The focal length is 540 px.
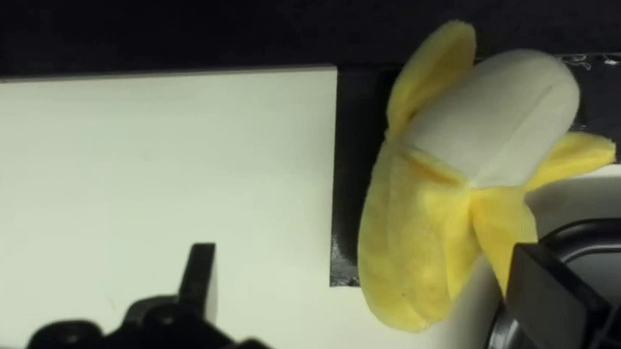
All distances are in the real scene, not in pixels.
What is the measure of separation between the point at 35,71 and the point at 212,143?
0.910m

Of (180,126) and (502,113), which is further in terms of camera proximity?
(180,126)

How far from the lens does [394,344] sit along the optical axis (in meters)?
0.293

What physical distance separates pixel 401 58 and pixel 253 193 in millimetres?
829

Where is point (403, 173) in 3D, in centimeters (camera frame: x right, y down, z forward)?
(3.3, 0.0, 20.1)

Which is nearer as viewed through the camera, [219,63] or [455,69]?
[455,69]

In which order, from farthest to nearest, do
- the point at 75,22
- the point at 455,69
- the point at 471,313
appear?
the point at 75,22
the point at 471,313
the point at 455,69

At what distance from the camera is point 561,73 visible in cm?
20.1

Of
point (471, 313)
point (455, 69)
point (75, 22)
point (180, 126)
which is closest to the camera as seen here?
point (455, 69)

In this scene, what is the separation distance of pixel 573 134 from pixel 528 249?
9.6 centimetres

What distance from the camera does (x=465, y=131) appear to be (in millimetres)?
198

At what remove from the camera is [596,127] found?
10.48 inches

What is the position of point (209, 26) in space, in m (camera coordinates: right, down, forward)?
(-0.187, -0.273, 0.999)

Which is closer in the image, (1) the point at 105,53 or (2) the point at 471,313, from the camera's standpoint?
(2) the point at 471,313

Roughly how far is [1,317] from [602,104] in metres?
0.308

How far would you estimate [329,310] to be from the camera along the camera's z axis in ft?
0.928

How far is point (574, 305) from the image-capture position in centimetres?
13.3

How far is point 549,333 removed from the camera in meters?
0.143

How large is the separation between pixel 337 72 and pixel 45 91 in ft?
0.434

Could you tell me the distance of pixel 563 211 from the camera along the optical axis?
0.915 ft

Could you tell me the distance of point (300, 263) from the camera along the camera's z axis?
0.897 feet

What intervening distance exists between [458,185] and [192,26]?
2.914ft

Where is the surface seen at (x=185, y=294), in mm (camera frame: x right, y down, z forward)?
(-29, 28, 123)
